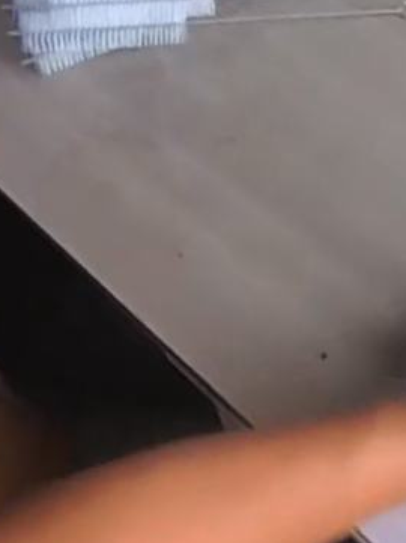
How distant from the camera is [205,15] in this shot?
27.70 inches

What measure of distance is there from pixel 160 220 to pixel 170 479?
27.3cm

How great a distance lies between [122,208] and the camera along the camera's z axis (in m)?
0.629

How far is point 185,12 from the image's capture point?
70.0cm

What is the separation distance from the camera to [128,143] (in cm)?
66.9

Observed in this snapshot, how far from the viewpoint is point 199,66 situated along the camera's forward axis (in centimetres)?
69.4

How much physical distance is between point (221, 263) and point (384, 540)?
0.201m

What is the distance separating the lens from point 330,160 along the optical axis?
2.083ft

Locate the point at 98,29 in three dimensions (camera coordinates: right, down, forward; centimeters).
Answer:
(-8.4, -19.5, 70.2)

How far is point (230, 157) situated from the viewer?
2.114 ft

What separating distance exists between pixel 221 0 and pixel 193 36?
41mm

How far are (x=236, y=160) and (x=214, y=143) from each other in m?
0.026

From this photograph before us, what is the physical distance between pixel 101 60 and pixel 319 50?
0.595 feet

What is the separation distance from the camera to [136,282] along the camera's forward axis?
59.0cm

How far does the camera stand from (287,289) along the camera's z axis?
0.577 m

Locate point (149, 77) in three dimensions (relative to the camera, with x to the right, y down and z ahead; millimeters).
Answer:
(-43, -157, 705)

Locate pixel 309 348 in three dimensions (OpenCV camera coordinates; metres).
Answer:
(0.066, 0.047, 0.548)

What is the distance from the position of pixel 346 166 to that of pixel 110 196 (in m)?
0.172
